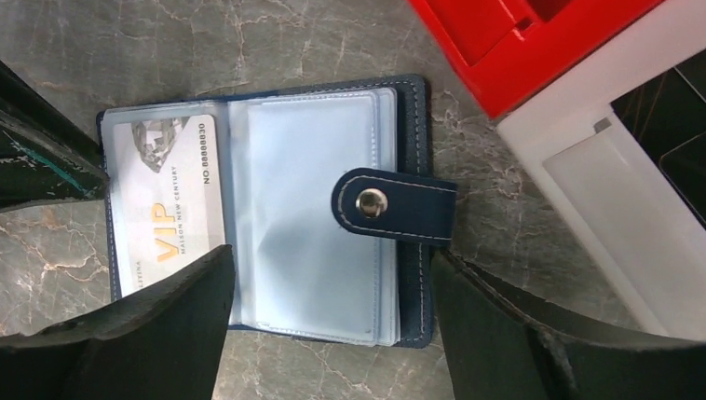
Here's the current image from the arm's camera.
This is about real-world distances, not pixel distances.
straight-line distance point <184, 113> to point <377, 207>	0.095 metres
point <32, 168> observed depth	0.153 metres
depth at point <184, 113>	0.166 metres
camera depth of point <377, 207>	0.130 metres
